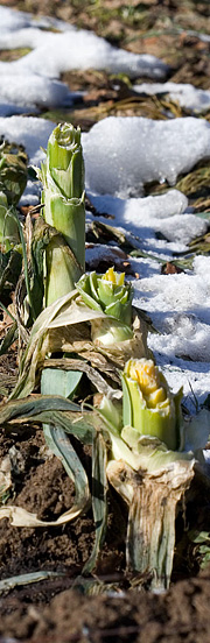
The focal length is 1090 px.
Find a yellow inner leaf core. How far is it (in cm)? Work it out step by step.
Pixel: (148, 382)
Edges: (137, 360), (161, 404)
Apparent size = √((161 − 137)² + (404 − 360)²) = 50 px
Actual size ≈ 3.5 cm
Depth = focal length × actual size / apparent size = 1090 × 3.5 / 50 = 76.3 cm
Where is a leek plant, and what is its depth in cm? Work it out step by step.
Pixel: (63, 210)
Edges: (61, 296), (65, 124)
Apparent size = √((65 − 61)² + (296 − 124)²) = 172 px
Actual size ≈ 14.0 cm
Depth = focal length × actual size / apparent size = 1090 × 14.0 / 172 = 88.7 cm
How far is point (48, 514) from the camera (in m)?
0.785
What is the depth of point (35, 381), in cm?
87.1
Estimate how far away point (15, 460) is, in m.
0.819
